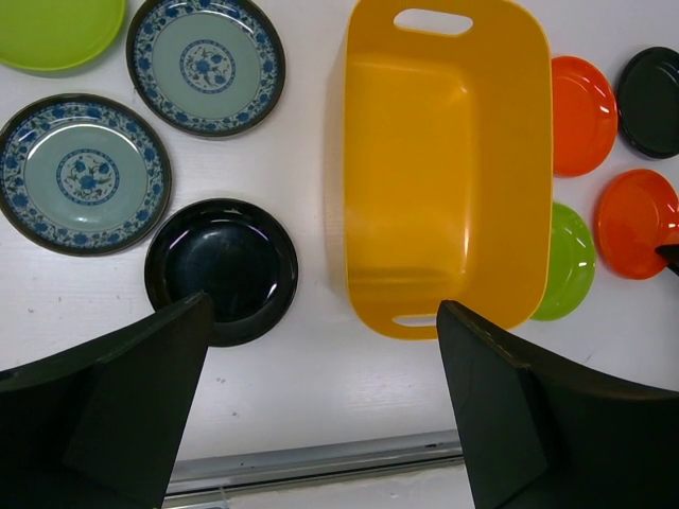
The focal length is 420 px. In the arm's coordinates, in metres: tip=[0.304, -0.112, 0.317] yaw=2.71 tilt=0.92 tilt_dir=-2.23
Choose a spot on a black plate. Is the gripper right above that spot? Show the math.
Black plate: at (223, 248)
Going straight down, the gripper lands at: (253, 274)
Gap right in the picture ≈ -0.031 m
Gap up in the picture ≈ 0.026 m
Picture right, in the arm's axes = (cos(yaw), sin(yaw)) = (cos(2.71), sin(2.71)) = (-0.908, 0.418)
Picture up, in the arm's axes = (-sin(yaw), cos(yaw)) = (-0.418, -0.908)
Move = gap right · picture right + gap up · picture up = -0.031 · (-0.908, 0.418) + 0.026 · (-0.418, -0.908) = (0.017, -0.037) m
New position = tip + move = (0.304, -0.112) + (0.017, -0.037) = (0.321, -0.149) m
Distance to move = √(0.017² + (-0.037)²) = 0.041 m
Lined up (within 0.02 m)? 0.041 ≥ 0.02, so no
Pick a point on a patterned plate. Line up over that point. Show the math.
Patterned plate: at (86, 177)
Going straight down, the gripper lands at: (253, 274)
Gap right in the picture ≈ -0.158 m
Gap up in the picture ≈ 0.091 m
Picture right, in the arm's axes = (cos(yaw), sin(yaw)) = (cos(2.71), sin(2.71)) = (-0.908, 0.418)
Picture up, in the arm's axes = (-sin(yaw), cos(yaw)) = (-0.418, -0.908)
Move = gap right · picture right + gap up · picture up = -0.158 · (-0.908, 0.418) + 0.091 · (-0.418, -0.908) = (0.105, -0.149) m
New position = tip + move = (0.304, -0.112) + (0.105, -0.149) = (0.409, -0.261) m
Distance to move = √(0.105² + (-0.149)²) = 0.182 m
Lined up to begin with (within 0.02 m)? 0.182 ≥ 0.02, so no
